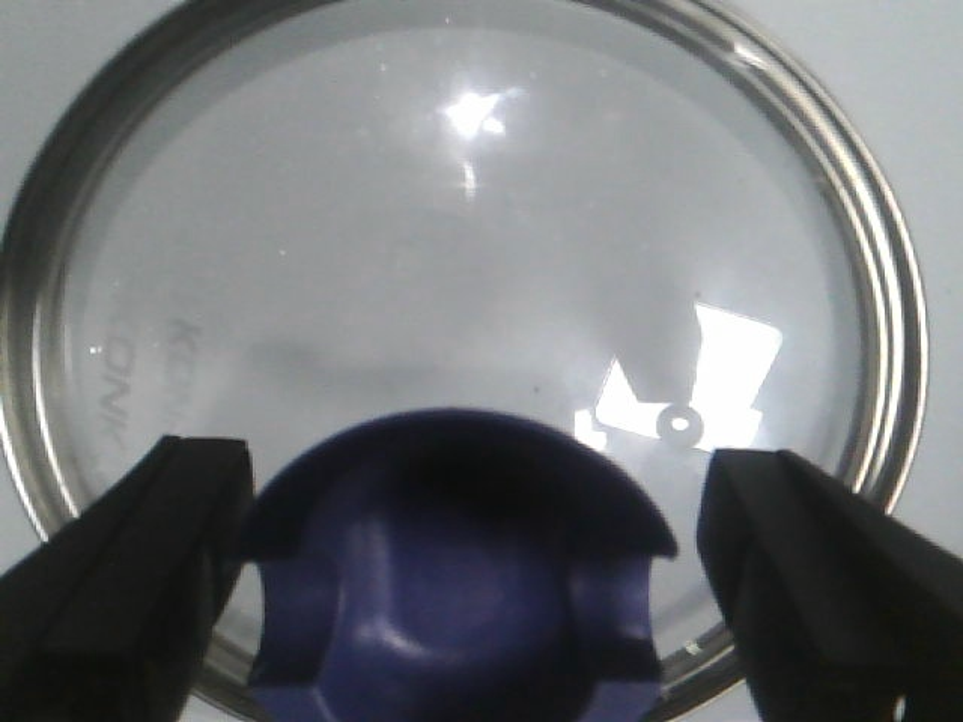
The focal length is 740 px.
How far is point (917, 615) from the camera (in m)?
0.07
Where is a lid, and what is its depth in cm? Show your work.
Location: (596, 221)
Endpoints: (37, 166), (916, 430)
Apparent span = sqrt((916 - 37)^2 + (430 - 166)^2) = 918 px
Actual span ≈ 17.3 cm
Distance from the camera = focal length * actual span / apparent span = 740 * 17.3 / 918 = 13.9 cm
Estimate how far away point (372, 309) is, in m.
0.14
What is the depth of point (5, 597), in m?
0.07
